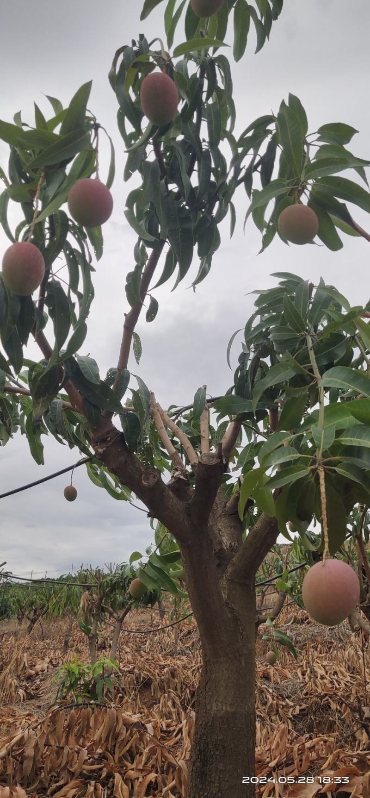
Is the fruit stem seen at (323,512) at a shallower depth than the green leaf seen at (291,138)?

yes

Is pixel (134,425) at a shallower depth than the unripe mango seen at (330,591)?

no

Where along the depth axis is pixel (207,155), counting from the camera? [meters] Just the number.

1.256

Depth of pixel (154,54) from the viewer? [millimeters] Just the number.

1140

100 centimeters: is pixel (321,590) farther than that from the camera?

no

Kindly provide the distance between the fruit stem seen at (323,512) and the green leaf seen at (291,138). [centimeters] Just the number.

76.1

